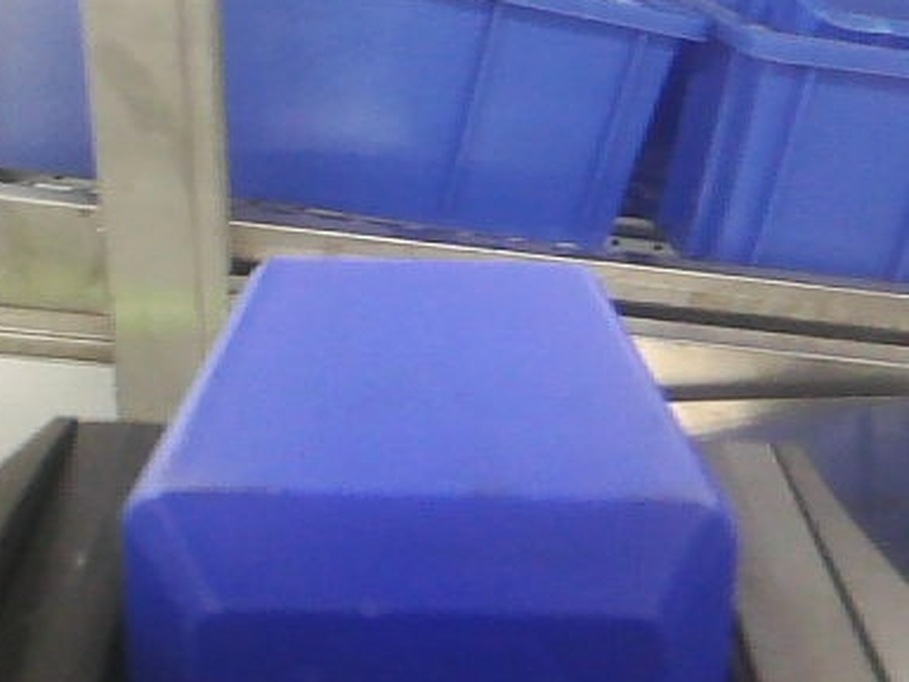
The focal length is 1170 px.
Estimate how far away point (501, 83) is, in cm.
74.0
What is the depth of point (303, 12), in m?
0.698
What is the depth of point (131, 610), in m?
0.083
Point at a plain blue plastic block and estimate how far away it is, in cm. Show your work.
Pixel: (430, 529)
Edges: (128, 568), (733, 568)
Size in the image = 733 - 128 = 605 px
True size ~ 4.1 cm
Distance from the camera = focal length * true size / size in the image = 1170 * 4.1 / 605 = 7.9 cm
